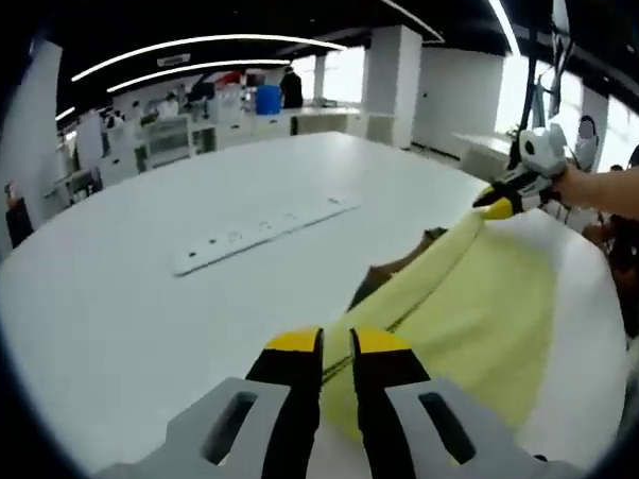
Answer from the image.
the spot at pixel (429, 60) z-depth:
313 cm.
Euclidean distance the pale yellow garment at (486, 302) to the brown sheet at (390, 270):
11 cm.
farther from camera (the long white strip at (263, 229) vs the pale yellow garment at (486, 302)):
The long white strip.
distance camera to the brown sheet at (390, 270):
23 cm.
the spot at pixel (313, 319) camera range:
18 cm.
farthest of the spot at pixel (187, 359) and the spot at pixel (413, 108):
The spot at pixel (413, 108).
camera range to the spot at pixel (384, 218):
32 cm.
